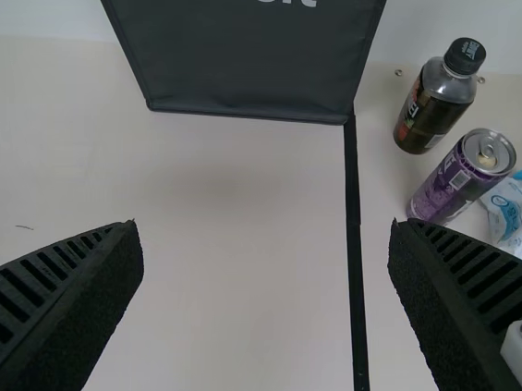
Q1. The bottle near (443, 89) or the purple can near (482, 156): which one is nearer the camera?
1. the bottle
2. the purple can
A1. 2

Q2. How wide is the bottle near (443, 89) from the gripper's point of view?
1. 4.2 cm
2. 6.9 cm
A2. 2

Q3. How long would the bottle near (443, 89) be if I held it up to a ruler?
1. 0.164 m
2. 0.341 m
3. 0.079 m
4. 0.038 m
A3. 1

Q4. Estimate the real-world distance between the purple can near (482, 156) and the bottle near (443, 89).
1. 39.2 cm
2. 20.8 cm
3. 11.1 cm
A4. 3

